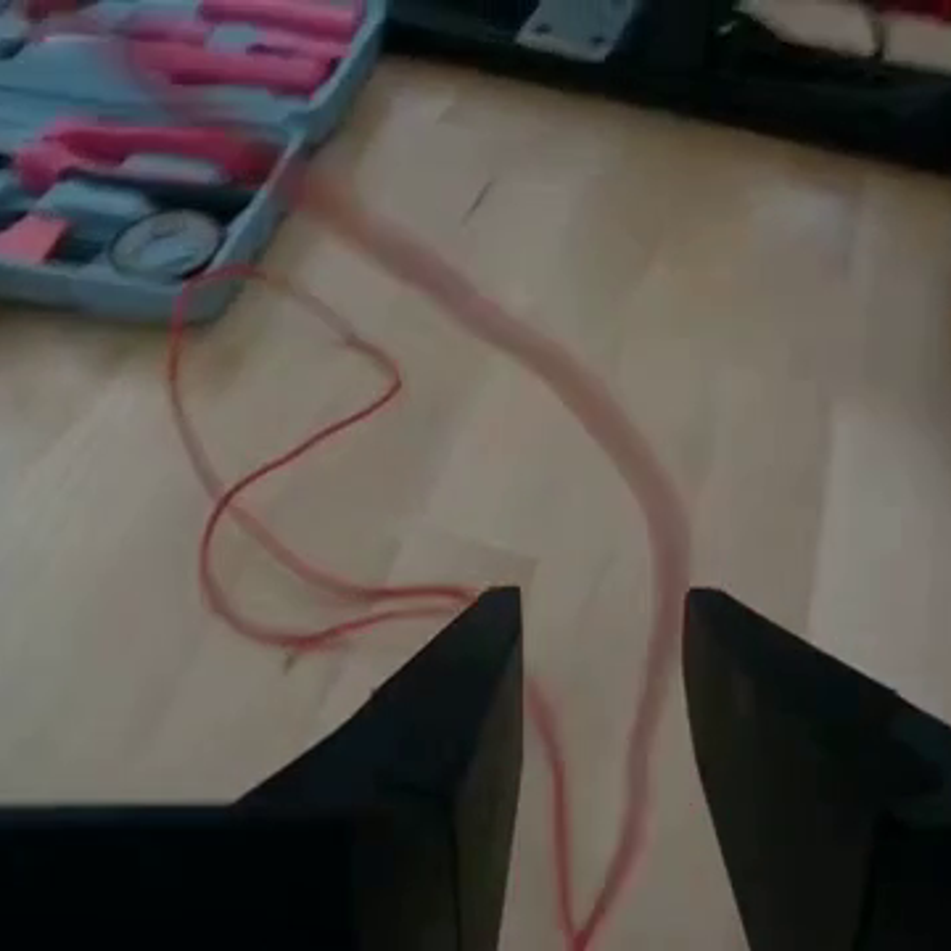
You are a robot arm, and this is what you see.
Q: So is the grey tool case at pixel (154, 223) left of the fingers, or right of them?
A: The grey tool case at pixel (154, 223)? left.
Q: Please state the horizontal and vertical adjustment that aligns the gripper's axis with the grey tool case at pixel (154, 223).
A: Move 16.1 centimeters to the left and 3.7 centimeters up.
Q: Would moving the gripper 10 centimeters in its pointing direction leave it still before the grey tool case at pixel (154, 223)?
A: yes
